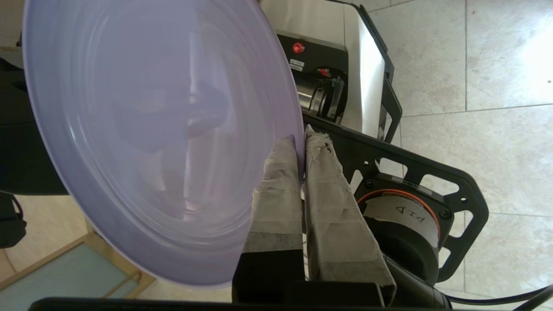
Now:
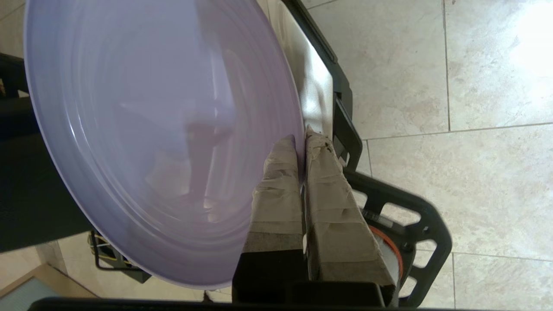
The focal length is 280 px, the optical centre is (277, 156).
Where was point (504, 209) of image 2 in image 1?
[507, 173]
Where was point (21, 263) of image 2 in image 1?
[72, 230]
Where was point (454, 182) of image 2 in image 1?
[468, 152]
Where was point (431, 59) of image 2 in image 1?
[454, 54]
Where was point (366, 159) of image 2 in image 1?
[398, 133]
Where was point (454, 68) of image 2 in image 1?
[472, 62]
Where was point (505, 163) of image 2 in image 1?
[509, 136]
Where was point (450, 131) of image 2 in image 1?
[466, 111]
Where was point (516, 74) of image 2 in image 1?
[518, 67]
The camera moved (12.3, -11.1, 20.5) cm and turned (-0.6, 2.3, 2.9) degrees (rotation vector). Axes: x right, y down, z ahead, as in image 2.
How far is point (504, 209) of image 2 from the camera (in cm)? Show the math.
Same point in image 1: (507, 173)
Lens distortion: small
Without the rotation = (507, 173) rotated by (0.6, -2.3, -2.9) degrees = (489, 159)
Shift in y = 159 - 209 = -50 px
Pixels from centre = 159 - 156 = 3 px
Depth = (focal length · move down - pixels from centre · move ahead) / shift = (280 · (-11.1) - 3 · 20.5) / (-50) = (-3108 - 61.5) / (-50) = -3169.5 / (-50) = 63.4 cm
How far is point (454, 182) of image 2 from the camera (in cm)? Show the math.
Same point in image 1: (468, 152)
Lens distortion: small
Without the rotation = (468, 152) rotated by (0.6, -2.3, -2.9) degrees = (452, 140)
Shift in y = 140 - 182 = -42 px
Pixels from centre = 140 - 156 = -16 px
Depth = (focal length · move down - pixels from centre · move ahead) / shift = (280 · (-11.1) - (-16) · 20.5) / (-42) = (-3108 - (-328)) / (-42) = -2780 / (-42) = 66.2 cm
